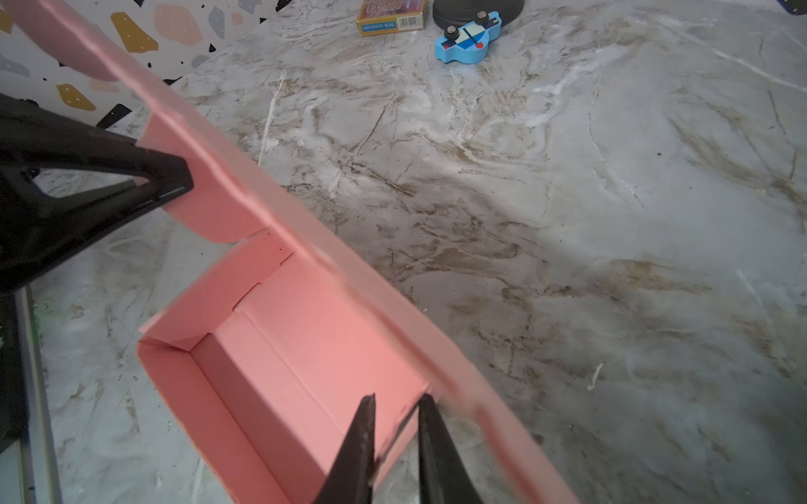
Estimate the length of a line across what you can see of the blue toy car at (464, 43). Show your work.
True span ≈ 7.8 cm
Opposite edges: (436, 57), (500, 26)
Span in pixels = √((500 - 436)² + (57 - 26)²) = 71 px
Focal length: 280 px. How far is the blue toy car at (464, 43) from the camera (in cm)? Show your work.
Depth = focal length × true span / span in pixels = 280 × 7.8 / 71 = 30.8 cm
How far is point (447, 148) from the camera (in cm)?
27.3
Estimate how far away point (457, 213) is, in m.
0.240
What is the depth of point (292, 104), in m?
0.352
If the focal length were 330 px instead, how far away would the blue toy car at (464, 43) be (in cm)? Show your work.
Depth = focal length × true span / span in pixels = 330 × 7.8 / 71 = 36.3 cm
